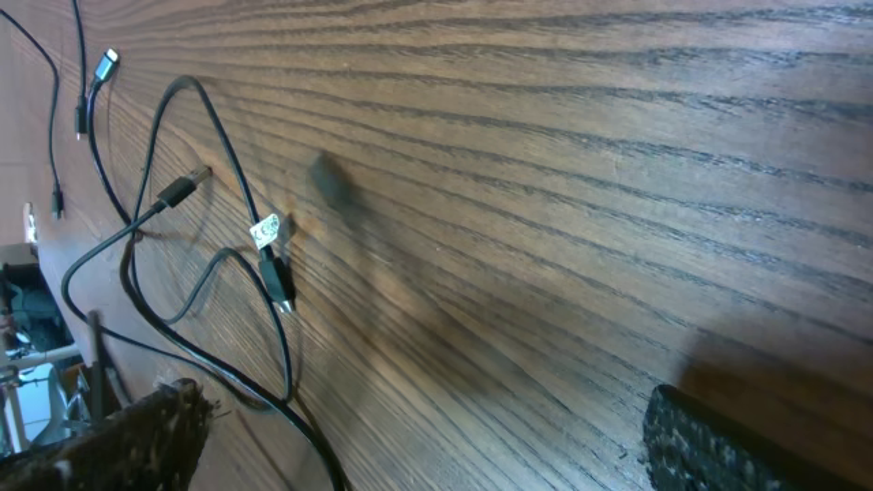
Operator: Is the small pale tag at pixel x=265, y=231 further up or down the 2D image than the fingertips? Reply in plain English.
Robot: The small pale tag at pixel x=265, y=231 is further up in the 2D image.
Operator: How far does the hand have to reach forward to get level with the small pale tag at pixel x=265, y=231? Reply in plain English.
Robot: Only counting the approach direction, the small pale tag at pixel x=265, y=231 is forward of the fingertip plane by 11.3 centimeters.
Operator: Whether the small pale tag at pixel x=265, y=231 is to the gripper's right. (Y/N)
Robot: N.
